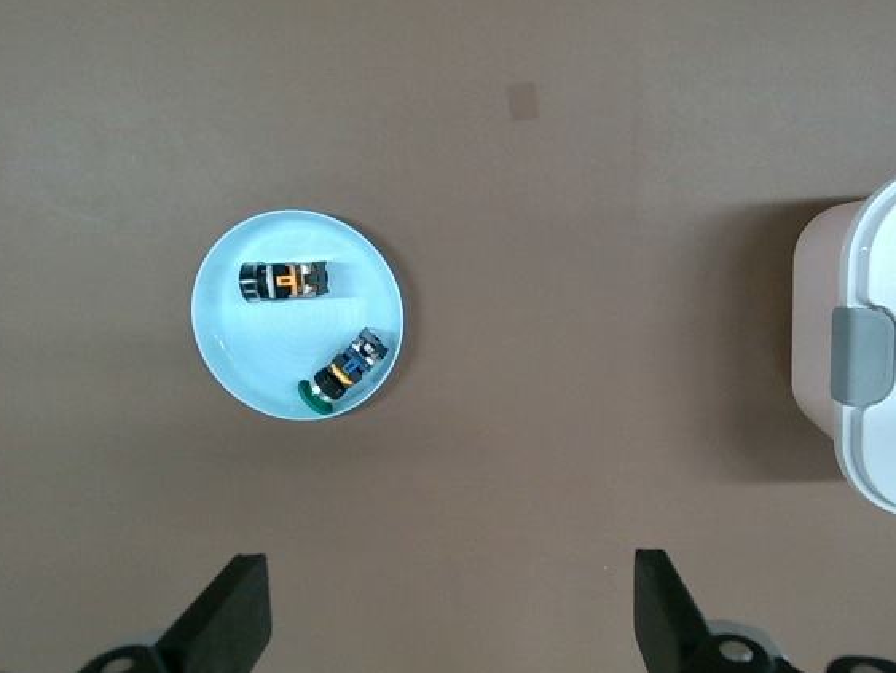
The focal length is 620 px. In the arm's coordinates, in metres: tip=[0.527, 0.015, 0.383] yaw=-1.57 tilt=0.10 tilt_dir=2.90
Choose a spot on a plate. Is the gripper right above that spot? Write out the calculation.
Plate: at (257, 346)
Going straight down, the gripper lands at: (493, 318)
Gap right in the image ≈ -0.214 m
Gap up in the image ≈ -0.023 m
Image right, in the arm's axes = (cos(yaw), sin(yaw)) = (cos(-1.57), sin(-1.57)) = (0.001, -1.000)
Image up, in the arm's axes = (-sin(yaw), cos(yaw)) = (1.000, 0.001)
Move = gap right × image right + gap up × image up = -0.214 × (0.001, -1.000) + (-0.023) × (1.000, 0.001) = (-0.023, 0.214) m
New position = tip + move = (0.527, 0.015) + (-0.023, 0.214) = (0.504, 0.229) m
Length of the move = √((-0.023)² + 0.214²) = 0.215 m
Lined up (within 0.02 m)? 0.215 ≥ 0.02, so no
